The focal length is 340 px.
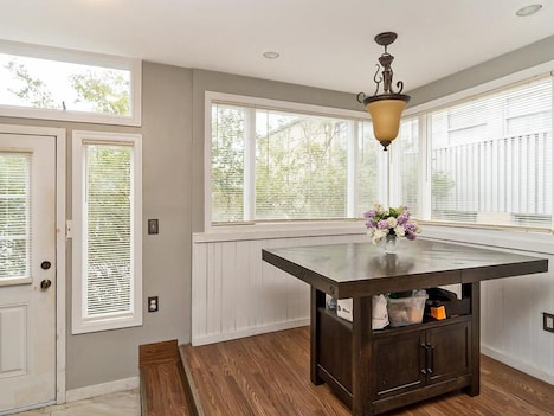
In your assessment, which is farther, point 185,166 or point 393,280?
point 185,166

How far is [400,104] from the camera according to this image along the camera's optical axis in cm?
208

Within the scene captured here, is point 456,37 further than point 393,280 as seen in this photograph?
Yes

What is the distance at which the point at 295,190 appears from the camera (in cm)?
357

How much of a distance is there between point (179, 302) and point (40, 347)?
107 cm

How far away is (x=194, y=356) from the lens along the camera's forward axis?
284 cm

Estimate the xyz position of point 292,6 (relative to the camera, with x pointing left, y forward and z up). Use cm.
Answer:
(-10, 207, 124)

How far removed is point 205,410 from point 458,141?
3.10m

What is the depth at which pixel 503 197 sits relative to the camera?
2788 mm

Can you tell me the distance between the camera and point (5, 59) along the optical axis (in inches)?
103

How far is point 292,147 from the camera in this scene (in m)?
3.55

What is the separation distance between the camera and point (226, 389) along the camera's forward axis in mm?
2339

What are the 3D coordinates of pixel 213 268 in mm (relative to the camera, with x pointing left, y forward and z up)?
(587, 3131, -563)

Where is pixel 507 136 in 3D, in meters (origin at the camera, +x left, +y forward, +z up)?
(-1.92, 2.76, 0.59)

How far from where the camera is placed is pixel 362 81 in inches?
133

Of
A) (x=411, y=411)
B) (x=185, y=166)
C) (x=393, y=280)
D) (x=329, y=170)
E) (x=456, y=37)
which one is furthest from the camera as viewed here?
(x=329, y=170)

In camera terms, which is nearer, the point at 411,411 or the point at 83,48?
the point at 411,411

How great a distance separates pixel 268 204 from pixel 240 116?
0.91m

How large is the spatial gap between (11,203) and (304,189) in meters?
2.55

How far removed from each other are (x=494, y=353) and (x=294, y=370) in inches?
66.7

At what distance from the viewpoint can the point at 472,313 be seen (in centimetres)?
214

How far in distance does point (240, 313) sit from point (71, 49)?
267 centimetres

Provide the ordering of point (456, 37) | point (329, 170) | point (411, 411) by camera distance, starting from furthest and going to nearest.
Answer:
point (329, 170) → point (456, 37) → point (411, 411)
